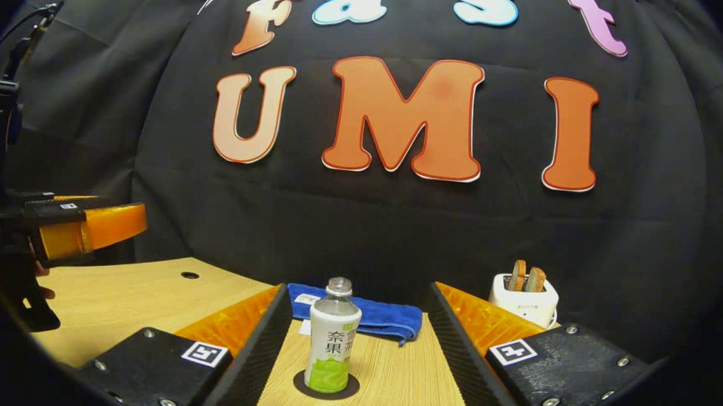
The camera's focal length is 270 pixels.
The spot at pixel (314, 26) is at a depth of 664 millimeters.
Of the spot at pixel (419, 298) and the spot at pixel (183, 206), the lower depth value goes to the spot at pixel (419, 298).
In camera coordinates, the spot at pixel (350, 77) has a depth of 612 millimeters.
